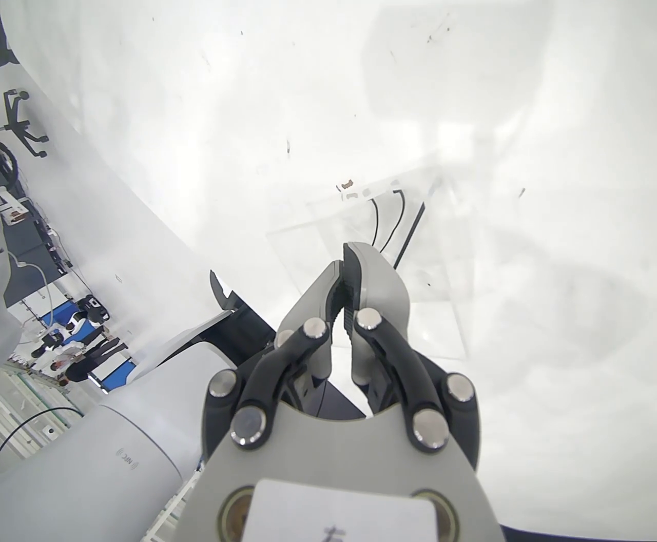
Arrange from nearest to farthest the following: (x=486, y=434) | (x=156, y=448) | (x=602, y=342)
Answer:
(x=602, y=342) → (x=486, y=434) → (x=156, y=448)

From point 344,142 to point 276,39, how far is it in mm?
63

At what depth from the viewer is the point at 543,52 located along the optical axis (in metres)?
0.09

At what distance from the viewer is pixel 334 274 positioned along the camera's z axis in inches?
4.54

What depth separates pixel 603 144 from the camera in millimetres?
93

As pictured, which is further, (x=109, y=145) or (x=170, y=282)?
(x=170, y=282)

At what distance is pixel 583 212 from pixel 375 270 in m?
0.10

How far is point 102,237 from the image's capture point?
226.5 centimetres

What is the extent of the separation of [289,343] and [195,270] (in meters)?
1.96

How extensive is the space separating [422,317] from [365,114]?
0.14m

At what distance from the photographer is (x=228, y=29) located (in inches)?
5.18

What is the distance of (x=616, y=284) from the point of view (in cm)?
11.5

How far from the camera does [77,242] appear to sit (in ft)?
8.90

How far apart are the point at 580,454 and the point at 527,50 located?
0.29m

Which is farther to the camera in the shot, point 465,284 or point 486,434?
point 486,434

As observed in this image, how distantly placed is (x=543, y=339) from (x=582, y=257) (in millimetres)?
58

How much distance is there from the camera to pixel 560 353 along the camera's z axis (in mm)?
146

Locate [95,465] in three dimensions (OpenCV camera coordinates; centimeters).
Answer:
(-36.7, 31.3, 31.2)

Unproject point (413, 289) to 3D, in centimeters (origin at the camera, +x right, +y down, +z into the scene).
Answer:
(5.1, 2.3, 16.9)

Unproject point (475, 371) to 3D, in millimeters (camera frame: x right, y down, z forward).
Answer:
(101, 87, 184)

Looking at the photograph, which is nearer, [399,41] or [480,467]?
[399,41]

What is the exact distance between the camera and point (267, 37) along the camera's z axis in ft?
0.41

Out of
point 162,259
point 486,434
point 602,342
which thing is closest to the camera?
point 602,342
